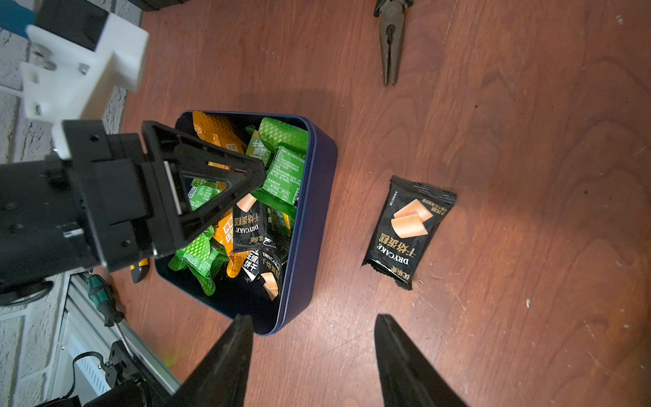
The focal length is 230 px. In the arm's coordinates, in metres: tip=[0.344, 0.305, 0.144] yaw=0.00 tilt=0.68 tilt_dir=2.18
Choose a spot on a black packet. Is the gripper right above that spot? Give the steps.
Black packet: at (394, 253)
Going straight down, the gripper lands at: (377, 270)
Error right in the image ≈ 0.017 m
Error up in the image ≈ 0.018 m
Image right, in the arm's axes = (cos(yaw), sin(yaw)) = (cos(0.00), sin(0.00)) = (1.000, 0.000)
Image up, in the arm's axes = (-sin(yaw), cos(yaw)) = (0.000, 1.000)
Move = error right × image right + error up × image up = 0.017 × (1.000, 0.000) + 0.018 × (0.000, 1.000) = (0.017, 0.018) m
New position = tip + move = (0.344, 0.305) + (0.017, 0.018) = (0.361, 0.323) m
Length of the move = √(0.017² + 0.018²) = 0.025 m
Lined up (within 0.02 m)? 0.025 ≥ 0.02, so no
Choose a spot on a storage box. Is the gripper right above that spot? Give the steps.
Storage box: at (261, 311)
Going straight down, the gripper lands at: (377, 270)
Error right in the image ≈ -0.115 m
Error up in the image ≈ -0.044 m
Image right, in the arm's axes = (cos(yaw), sin(yaw)) = (cos(0.00), sin(0.00)) = (1.000, 0.000)
Image up, in the arm's axes = (-sin(yaw), cos(yaw)) = (0.000, 1.000)
Move = error right × image right + error up × image up = -0.115 × (1.000, 0.000) + (-0.044) × (0.000, 1.000) = (-0.115, -0.044) m
New position = tip + move = (0.344, 0.305) + (-0.115, -0.044) = (0.229, 0.261) m
Length of the move = √((-0.115)² + (-0.044)²) = 0.123 m
Lined up (within 0.02 m)? 0.123 ≥ 0.02, so no
